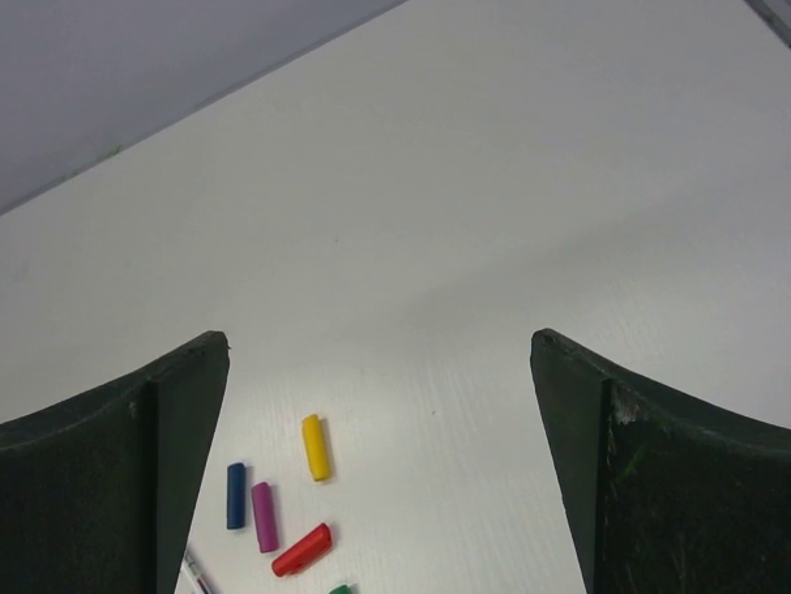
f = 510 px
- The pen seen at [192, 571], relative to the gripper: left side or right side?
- left
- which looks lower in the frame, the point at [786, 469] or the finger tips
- the point at [786, 469]
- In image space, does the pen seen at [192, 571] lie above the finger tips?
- no
